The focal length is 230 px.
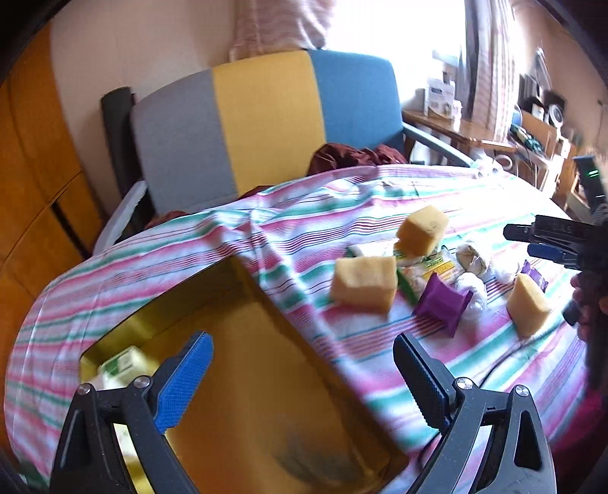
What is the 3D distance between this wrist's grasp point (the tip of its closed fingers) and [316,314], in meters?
0.12

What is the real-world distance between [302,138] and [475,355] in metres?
0.87

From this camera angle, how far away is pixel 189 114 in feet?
2.19

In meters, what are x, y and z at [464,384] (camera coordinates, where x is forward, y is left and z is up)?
(0.062, -0.059, -0.043)

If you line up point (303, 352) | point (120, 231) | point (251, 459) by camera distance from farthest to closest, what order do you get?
point (120, 231) → point (303, 352) → point (251, 459)

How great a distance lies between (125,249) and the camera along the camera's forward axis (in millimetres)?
388

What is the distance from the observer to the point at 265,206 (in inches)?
19.04

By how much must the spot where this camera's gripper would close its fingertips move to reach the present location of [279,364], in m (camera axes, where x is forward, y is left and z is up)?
(0.096, 0.023, -0.068)

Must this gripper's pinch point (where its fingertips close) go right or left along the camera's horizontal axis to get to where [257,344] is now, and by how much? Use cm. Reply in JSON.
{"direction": "left", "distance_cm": 4.9}

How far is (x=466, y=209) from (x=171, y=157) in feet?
3.19

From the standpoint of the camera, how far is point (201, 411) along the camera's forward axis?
195mm

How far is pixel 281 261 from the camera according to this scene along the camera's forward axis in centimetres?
30.6

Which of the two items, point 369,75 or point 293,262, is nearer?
point 293,262

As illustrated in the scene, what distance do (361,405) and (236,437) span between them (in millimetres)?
125

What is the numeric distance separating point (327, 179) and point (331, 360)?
387mm

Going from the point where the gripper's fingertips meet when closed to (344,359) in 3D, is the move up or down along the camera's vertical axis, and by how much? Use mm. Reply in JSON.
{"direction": "down", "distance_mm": 56}

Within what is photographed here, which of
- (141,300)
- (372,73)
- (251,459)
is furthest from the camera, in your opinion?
(372,73)

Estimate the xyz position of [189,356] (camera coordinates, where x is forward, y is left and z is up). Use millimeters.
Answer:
(85, 48, -38)

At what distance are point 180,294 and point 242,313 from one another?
0.08 metres

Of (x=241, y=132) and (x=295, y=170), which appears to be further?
(x=295, y=170)

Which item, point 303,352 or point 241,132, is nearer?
point 303,352

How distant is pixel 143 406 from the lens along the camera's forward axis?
5.2cm

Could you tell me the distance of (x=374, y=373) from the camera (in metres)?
0.20

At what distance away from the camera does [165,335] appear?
0.26 meters

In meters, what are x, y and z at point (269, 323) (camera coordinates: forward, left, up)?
(0.261, 0.037, -0.066)

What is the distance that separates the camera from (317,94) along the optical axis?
0.71 m

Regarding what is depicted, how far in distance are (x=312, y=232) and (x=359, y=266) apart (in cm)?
14.9
